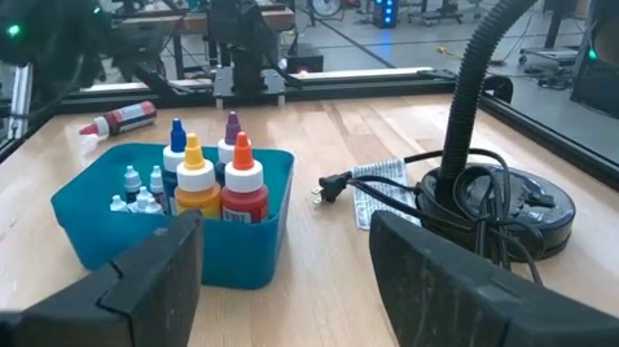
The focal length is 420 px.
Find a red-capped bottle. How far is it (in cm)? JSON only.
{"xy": [244, 194], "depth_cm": 29.8}
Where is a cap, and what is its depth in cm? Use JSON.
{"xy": [196, 170], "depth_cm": 29.6}
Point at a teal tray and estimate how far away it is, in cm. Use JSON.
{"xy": [106, 231], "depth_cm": 30.9}
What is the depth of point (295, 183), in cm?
47.7
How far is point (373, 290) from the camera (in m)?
0.318
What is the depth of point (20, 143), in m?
0.643
